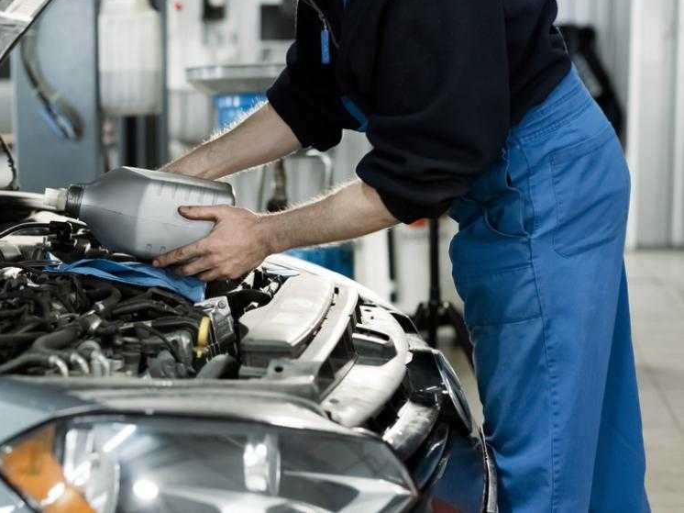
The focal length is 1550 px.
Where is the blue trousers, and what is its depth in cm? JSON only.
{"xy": [555, 311], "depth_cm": 242.7}
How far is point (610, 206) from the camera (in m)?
2.446
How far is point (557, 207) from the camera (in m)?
2.409
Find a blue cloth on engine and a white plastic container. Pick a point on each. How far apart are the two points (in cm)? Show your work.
Blue cloth on engine: at (137, 276), depth ≈ 248.4 cm
White plastic container: at (141, 209), depth ≈ 251.0 cm
Offset in the image plane ≈ 10.9 cm
Depth offset = 251.0 − 248.4 = 2.6 cm
Straight-line distance = √(offset in the image plane² + depth offset²) = √(10.9² + 2.6²) = 11.2 cm
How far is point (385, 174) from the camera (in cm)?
235.5
